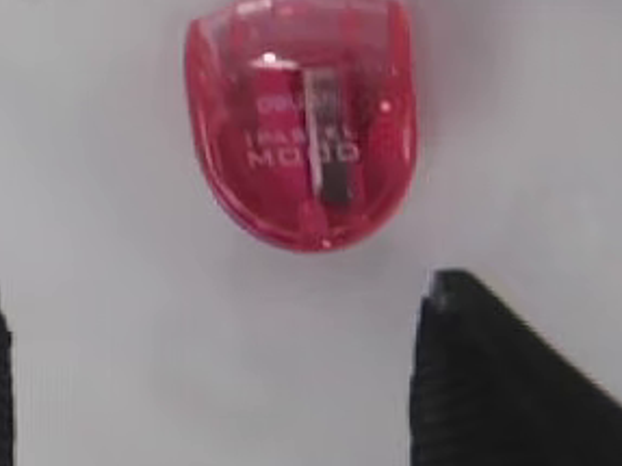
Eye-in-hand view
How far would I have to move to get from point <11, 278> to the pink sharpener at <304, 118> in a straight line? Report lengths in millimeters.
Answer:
73 mm
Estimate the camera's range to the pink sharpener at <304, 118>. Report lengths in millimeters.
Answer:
170 mm
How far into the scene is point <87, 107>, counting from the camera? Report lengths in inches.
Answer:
7.4 in
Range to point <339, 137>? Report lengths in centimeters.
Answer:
17.1 cm
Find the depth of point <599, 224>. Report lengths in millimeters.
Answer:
192 mm
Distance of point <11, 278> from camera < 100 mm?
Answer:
no
